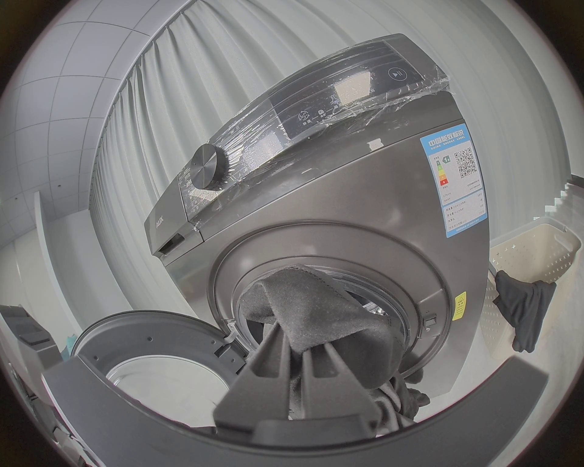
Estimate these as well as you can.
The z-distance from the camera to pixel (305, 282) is 89 mm.
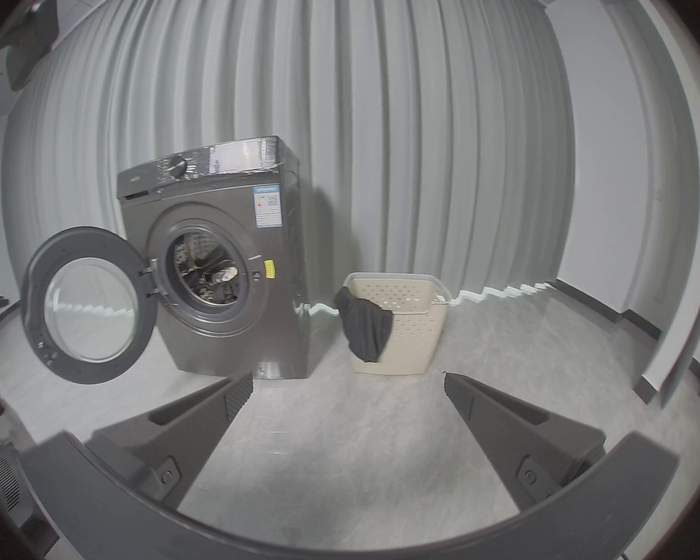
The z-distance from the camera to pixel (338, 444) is 535 mm.
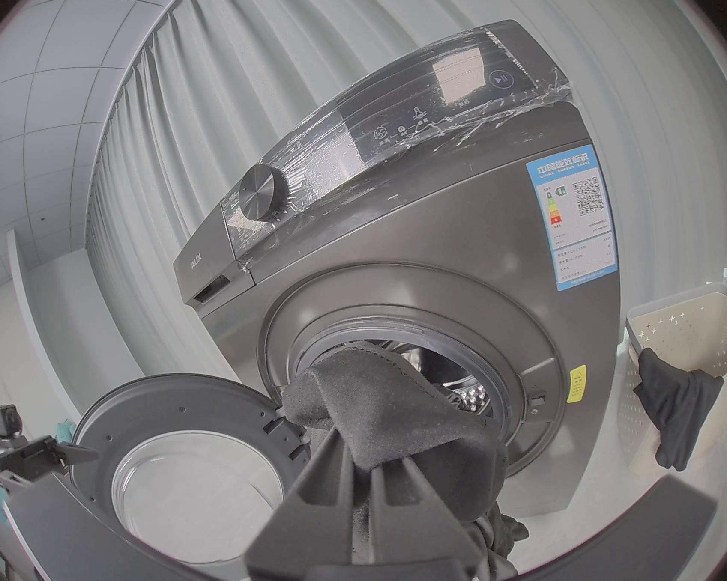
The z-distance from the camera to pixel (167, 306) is 1315 mm.
